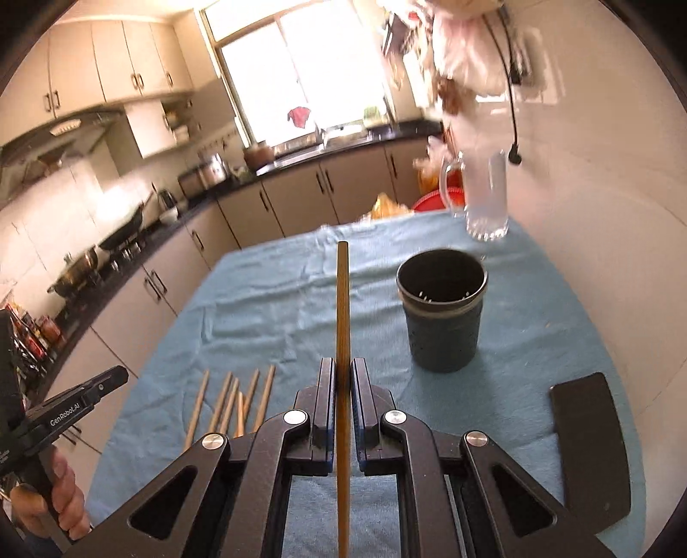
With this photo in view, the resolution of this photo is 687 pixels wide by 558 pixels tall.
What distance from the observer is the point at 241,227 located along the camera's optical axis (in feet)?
5.392

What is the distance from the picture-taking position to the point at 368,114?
1556mm

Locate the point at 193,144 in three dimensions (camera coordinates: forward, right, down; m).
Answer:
(1.736, -1.243, -1.305)

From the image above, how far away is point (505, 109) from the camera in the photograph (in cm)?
44.3

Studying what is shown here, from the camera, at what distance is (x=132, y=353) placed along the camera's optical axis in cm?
84.4

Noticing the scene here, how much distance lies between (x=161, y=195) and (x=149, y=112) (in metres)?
0.649

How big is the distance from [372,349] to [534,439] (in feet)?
0.674

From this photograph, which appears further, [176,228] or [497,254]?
[176,228]

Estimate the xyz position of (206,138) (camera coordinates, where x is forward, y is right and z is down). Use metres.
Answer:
(1.704, -1.103, -1.322)

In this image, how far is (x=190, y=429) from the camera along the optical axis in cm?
26.6

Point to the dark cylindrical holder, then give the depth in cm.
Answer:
(442, 309), 19.2 cm

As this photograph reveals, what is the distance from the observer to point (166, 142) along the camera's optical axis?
131.4 cm

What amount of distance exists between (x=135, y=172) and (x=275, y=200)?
1155 millimetres

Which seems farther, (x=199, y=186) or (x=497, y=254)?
(x=199, y=186)

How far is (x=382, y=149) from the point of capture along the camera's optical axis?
123.6 cm

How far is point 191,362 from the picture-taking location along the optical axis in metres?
0.367

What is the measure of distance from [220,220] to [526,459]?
1811mm

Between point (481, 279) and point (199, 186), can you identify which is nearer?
point (481, 279)

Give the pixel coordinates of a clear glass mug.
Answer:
(485,198)
